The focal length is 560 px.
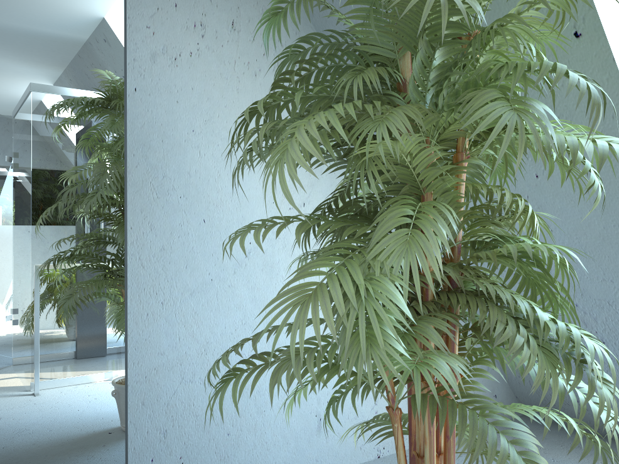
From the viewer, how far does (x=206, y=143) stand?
2.11 metres

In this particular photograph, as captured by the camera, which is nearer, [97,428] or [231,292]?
[97,428]

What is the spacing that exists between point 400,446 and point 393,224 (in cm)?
56

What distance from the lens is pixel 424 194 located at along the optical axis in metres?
1.19

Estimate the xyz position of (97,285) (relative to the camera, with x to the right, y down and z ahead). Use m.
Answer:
(-0.72, 0.18, 1.89)

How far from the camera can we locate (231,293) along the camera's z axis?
2.16 metres

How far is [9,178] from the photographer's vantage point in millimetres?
1751

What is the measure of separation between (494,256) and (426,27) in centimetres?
49

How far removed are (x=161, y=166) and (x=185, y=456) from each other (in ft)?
3.49

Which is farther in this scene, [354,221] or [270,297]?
[270,297]

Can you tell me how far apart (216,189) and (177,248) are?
27 centimetres

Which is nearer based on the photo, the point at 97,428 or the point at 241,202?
the point at 97,428

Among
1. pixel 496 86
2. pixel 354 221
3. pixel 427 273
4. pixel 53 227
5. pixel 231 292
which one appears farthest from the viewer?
pixel 231 292

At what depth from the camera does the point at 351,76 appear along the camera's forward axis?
1136 mm

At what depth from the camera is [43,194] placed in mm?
1806

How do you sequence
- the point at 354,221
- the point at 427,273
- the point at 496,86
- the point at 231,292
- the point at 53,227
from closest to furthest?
the point at 427,273 → the point at 496,86 → the point at 354,221 → the point at 53,227 → the point at 231,292

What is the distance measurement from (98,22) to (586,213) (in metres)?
1.87

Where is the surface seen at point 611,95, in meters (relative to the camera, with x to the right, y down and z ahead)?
(0.93, -0.42, 1.72)

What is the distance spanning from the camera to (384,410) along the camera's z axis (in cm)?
259

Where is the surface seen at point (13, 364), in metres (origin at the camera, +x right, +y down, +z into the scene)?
(-0.93, 0.42, 1.75)

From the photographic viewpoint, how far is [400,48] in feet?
4.19

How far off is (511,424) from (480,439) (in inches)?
3.6

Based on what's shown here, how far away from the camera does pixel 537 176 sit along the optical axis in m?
2.10
